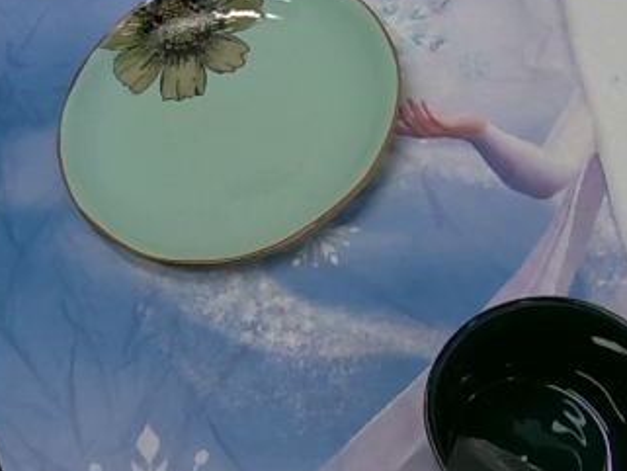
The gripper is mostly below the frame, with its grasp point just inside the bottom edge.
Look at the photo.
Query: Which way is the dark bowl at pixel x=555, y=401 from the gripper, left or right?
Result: right
